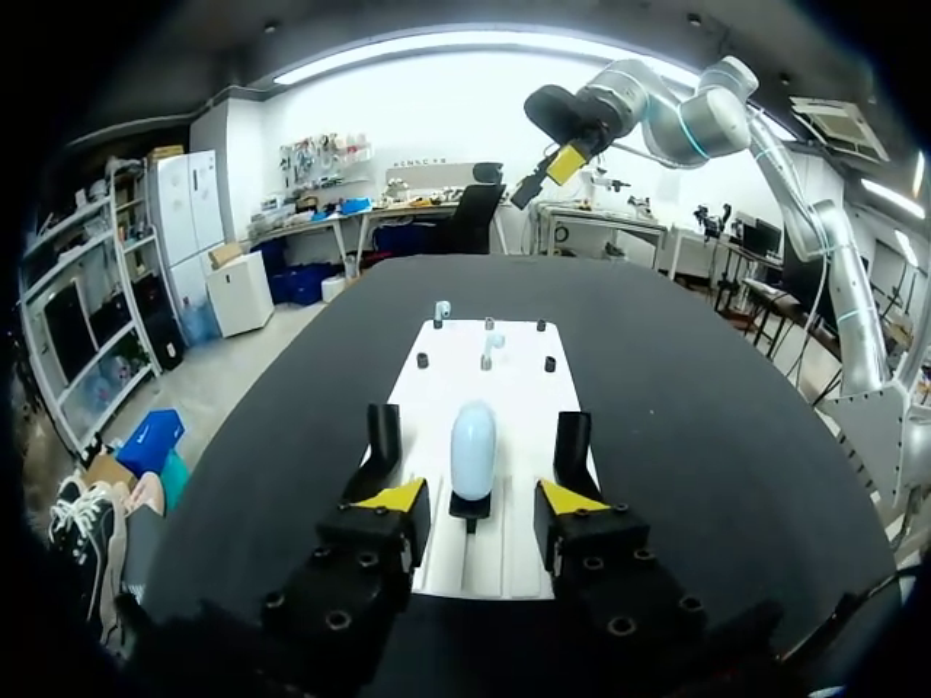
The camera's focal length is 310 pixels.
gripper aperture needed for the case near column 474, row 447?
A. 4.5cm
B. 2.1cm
B

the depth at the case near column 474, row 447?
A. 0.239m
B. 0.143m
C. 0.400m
B

